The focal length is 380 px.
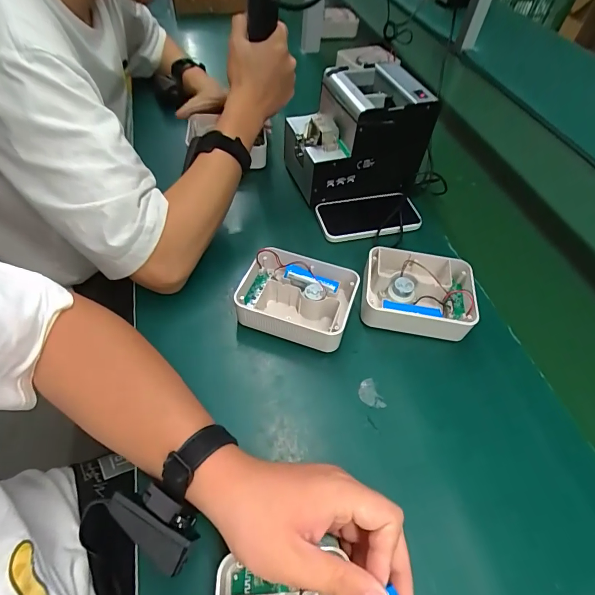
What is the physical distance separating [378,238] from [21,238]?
51.0 cm

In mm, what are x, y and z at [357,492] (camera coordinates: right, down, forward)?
(42, 137, 264)

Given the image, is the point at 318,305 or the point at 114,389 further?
the point at 318,305

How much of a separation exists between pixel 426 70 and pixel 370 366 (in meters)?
1.04

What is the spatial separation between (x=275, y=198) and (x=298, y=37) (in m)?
0.52

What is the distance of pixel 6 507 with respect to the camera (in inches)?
11.66

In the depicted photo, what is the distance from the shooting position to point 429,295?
0.46m

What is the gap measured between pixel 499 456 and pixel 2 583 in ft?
1.41

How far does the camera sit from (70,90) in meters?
0.36

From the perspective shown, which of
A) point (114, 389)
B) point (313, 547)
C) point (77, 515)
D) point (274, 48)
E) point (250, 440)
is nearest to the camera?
point (313, 547)

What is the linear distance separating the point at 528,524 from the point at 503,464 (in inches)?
1.97

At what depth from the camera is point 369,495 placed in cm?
26.6

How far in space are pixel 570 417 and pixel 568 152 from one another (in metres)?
1.11

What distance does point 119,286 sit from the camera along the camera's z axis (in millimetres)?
595

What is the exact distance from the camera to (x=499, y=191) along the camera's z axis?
63.7cm

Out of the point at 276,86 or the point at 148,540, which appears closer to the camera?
the point at 148,540

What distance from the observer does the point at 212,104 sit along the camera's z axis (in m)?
0.62

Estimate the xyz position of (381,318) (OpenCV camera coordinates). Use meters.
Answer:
(0.096, 0.024, 0.432)

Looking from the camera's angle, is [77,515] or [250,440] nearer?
[250,440]

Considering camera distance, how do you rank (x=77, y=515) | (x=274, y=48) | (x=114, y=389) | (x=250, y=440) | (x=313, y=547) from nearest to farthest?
(x=313, y=547) → (x=114, y=389) → (x=250, y=440) → (x=77, y=515) → (x=274, y=48)

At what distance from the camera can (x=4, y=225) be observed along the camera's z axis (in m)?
0.52

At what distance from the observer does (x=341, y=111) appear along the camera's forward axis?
0.50m

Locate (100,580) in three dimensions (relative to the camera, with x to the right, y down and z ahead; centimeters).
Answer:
(-18.8, 27.1, 36.0)
